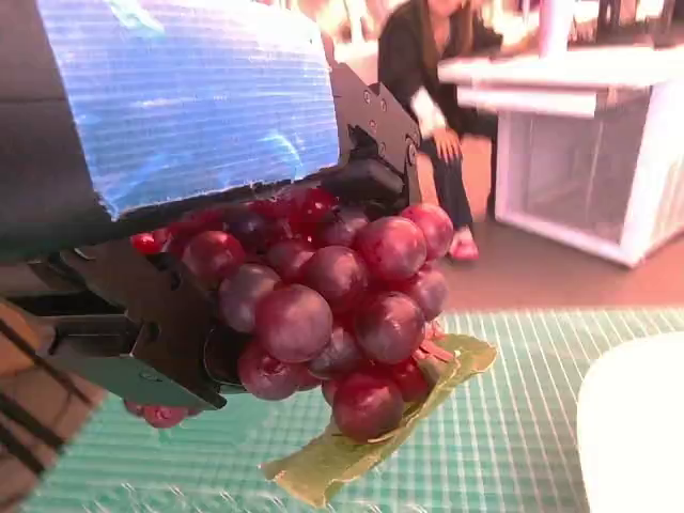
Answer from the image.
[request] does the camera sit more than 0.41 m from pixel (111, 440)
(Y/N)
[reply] N
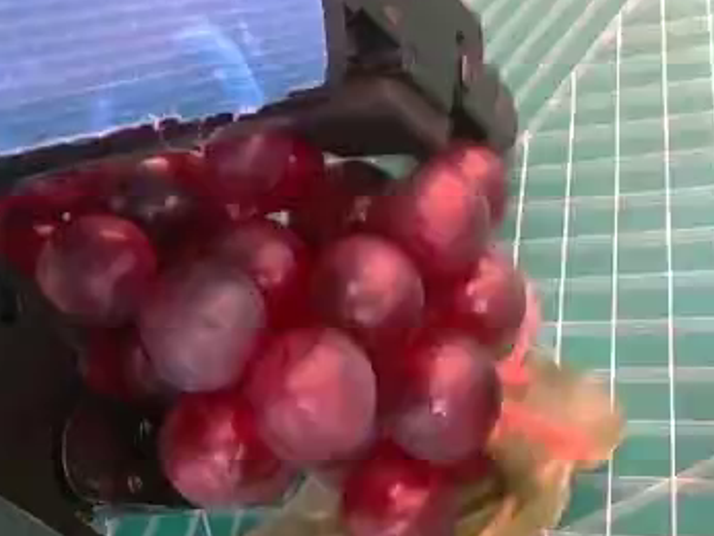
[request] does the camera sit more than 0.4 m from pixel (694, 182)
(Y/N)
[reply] N
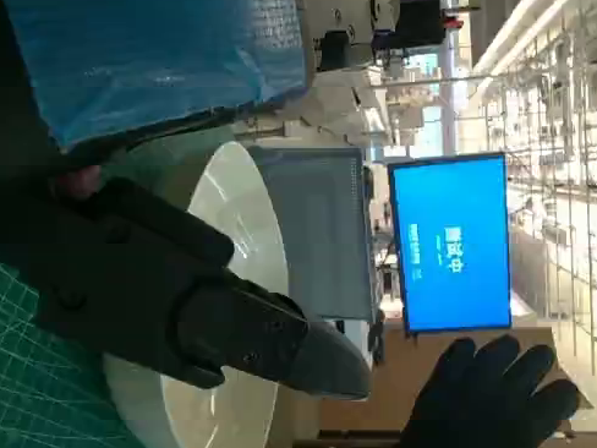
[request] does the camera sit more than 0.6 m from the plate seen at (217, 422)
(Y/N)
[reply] N
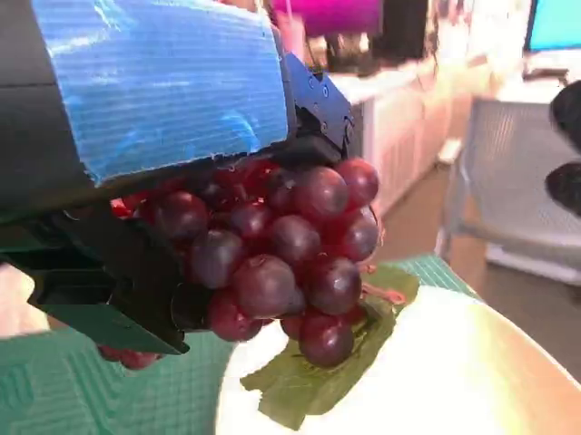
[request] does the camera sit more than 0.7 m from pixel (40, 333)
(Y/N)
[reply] N
